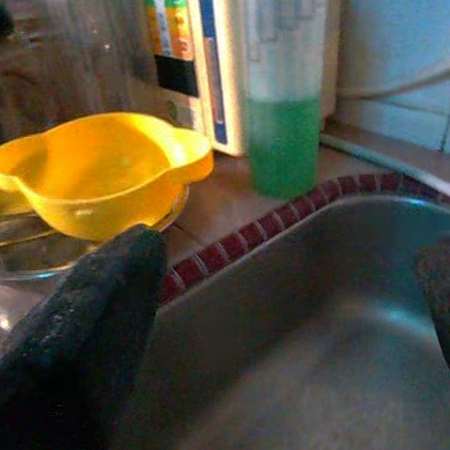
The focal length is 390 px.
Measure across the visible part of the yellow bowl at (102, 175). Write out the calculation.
Real size ~ 12.0 cm
Endpoints: (28, 199), (209, 142)
Apparent size = sqrt((209 - 28)**2 + (199 - 142)**2) = 190 px
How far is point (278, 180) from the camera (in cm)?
32.5
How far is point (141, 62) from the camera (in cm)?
37.6
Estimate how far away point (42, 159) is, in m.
0.27
